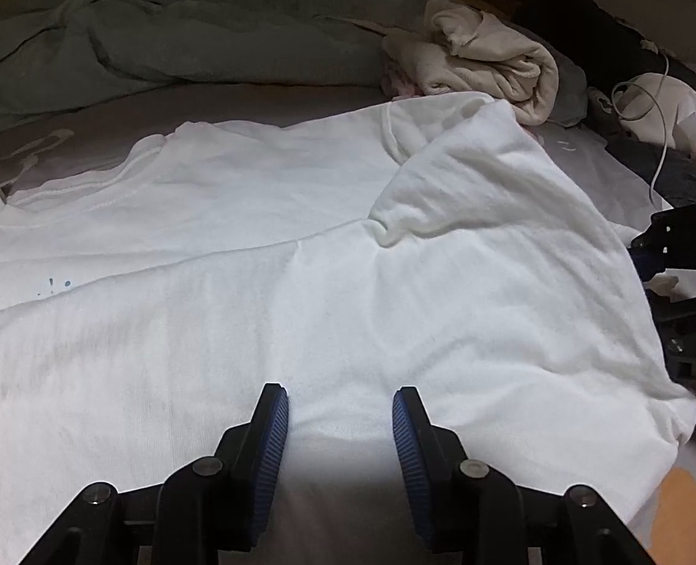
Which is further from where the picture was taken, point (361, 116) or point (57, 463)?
point (361, 116)

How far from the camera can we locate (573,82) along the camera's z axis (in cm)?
48.0

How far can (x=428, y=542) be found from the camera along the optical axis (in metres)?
0.064

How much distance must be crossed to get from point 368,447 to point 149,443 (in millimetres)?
62

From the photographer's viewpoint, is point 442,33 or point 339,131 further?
point 442,33

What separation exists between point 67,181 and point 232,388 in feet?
0.703

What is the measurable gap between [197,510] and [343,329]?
0.078 meters

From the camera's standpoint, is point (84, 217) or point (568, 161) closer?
point (84, 217)

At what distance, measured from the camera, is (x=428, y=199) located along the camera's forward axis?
149 millimetres

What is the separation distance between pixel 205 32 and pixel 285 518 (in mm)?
485

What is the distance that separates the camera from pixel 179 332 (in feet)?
0.367

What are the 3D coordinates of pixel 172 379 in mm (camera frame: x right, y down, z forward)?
(-53, 29, 101)

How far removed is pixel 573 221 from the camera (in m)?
0.123

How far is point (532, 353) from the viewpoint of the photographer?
122 mm

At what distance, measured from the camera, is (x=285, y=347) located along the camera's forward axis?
0.117 m

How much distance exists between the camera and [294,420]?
100mm

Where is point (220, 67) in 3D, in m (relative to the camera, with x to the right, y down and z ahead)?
(-0.153, -0.265, 0.387)

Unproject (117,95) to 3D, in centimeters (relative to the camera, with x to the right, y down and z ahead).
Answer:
(-29.0, -24.5, 37.2)

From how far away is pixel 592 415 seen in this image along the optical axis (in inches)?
4.34

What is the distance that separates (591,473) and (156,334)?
6.02 inches

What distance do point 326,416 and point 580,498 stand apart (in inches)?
2.81

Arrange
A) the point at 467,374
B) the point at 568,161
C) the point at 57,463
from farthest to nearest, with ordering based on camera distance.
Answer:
the point at 568,161
the point at 467,374
the point at 57,463

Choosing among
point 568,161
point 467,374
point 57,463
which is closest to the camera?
point 57,463
